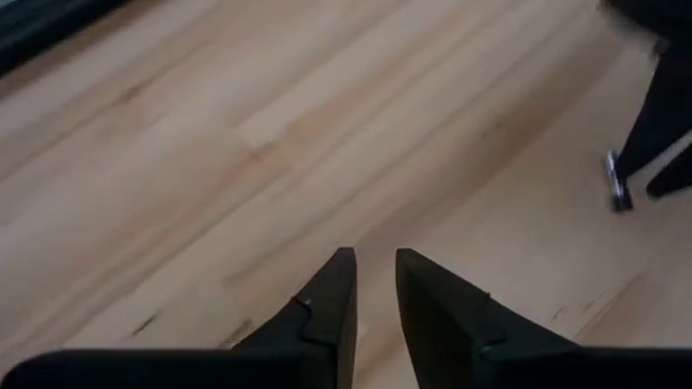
In the actual world, pixel (60, 245) is how far from pixel (290, 307)? (in cm) A rough figure will do. Digits only.
24
So how far away from us is pixel (253, 64) in this picture? (in cm) A rough figure will do. Digits only.
28
Compared with pixel (290, 307), is pixel (359, 236) farther from the camera? Write 1 for yes and 0 for no.
1
